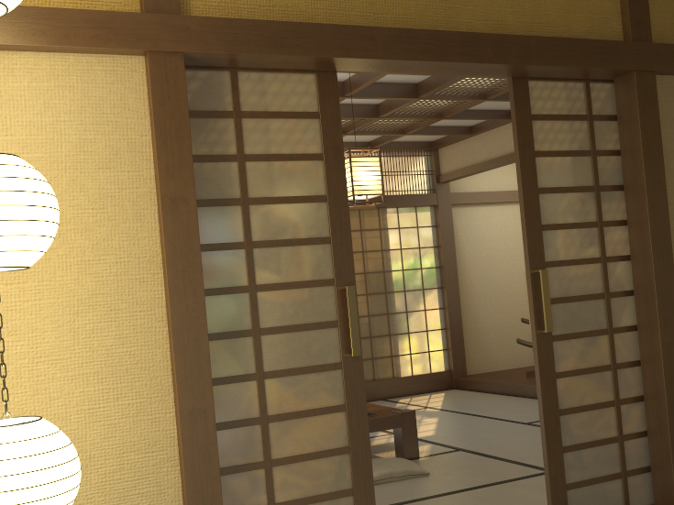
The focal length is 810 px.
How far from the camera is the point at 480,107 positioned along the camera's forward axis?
326 inches

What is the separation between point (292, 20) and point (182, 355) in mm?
1437

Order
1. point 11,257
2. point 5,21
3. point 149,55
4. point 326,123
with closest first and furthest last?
point 11,257
point 5,21
point 149,55
point 326,123

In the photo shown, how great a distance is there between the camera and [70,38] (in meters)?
2.90

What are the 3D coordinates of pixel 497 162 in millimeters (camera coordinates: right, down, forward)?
(1720, -962, 8862)

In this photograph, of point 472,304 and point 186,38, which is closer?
point 186,38

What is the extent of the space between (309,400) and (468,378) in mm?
6516

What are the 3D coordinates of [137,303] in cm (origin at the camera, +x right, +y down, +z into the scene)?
(-74, 19, 299)

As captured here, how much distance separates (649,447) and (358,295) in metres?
5.46

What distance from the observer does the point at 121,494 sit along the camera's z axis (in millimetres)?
2906

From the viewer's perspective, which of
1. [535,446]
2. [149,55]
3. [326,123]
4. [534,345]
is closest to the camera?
[149,55]

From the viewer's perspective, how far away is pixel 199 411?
3007 millimetres

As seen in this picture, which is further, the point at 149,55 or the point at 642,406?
the point at 642,406

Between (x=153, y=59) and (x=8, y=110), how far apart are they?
0.56 meters

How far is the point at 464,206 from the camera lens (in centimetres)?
1012

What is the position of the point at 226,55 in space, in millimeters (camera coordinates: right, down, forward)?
(-430, -768, 3188)

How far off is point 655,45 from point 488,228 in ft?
20.2

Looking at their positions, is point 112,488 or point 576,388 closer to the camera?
point 112,488

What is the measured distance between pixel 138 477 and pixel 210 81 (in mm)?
1589

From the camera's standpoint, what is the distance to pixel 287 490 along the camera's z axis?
3.32 m

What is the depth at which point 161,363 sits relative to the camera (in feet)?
9.88

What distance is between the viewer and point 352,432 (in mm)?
3462

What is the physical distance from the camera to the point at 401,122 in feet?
27.5
